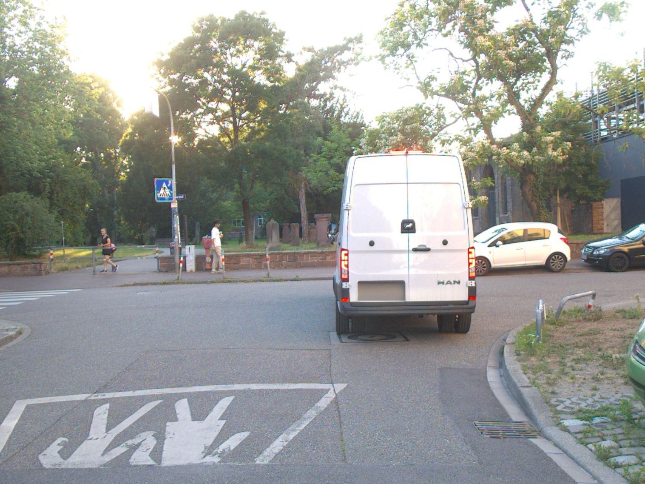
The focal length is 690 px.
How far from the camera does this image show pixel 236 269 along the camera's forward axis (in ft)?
85.2

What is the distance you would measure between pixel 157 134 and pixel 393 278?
111 ft

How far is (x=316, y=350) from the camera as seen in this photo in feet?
30.1

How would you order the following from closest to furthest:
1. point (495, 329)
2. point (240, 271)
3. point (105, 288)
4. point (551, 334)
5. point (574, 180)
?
point (551, 334) → point (495, 329) → point (105, 288) → point (240, 271) → point (574, 180)

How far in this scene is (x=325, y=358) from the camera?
28.3 ft

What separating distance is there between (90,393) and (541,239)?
58.0 ft

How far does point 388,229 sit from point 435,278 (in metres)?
0.91

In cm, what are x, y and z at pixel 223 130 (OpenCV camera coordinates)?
(-642, -690, 4477)

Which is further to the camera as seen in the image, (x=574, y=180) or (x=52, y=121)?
(x=574, y=180)

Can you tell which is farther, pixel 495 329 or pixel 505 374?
pixel 495 329

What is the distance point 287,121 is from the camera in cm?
4302

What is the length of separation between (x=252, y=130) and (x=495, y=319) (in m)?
32.2

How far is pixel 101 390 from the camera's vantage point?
7078mm

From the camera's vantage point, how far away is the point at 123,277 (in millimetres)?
25254

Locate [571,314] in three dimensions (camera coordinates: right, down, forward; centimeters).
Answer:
(412, 115, 1132)

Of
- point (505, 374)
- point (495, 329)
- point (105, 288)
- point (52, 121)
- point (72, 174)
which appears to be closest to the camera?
point (505, 374)

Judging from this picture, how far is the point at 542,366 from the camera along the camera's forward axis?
734 centimetres

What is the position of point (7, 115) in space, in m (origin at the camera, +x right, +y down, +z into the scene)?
(-14.65, -5.58, 32.11)

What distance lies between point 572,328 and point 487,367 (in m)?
2.33

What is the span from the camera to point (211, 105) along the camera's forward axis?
4998 centimetres

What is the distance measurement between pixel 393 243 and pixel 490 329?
96.8 inches

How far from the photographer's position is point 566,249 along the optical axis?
21.9 metres

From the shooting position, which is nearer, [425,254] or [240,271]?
[425,254]
